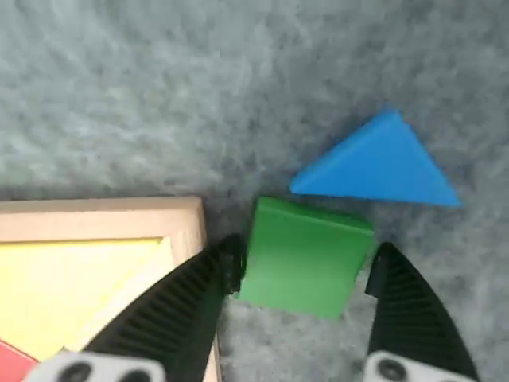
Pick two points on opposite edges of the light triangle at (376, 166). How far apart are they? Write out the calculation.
Real span: about 2.4 cm
Opposite edges: (374, 199), (381, 112)
Span in the image = sqrt((381 - 374)^2 + (199 - 112)^2) = 87 px
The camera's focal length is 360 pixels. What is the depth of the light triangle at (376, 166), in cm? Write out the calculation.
Distance = focal length * real span / span in the image = 360 * 2.4 / 87 = 9.9 cm
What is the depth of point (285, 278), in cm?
11.3
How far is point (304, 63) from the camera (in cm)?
9.6
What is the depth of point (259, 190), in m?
0.111
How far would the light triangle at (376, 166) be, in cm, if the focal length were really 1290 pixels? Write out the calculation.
Distance = focal length * real span / span in the image = 1290 * 2.4 / 87 = 35.6 cm
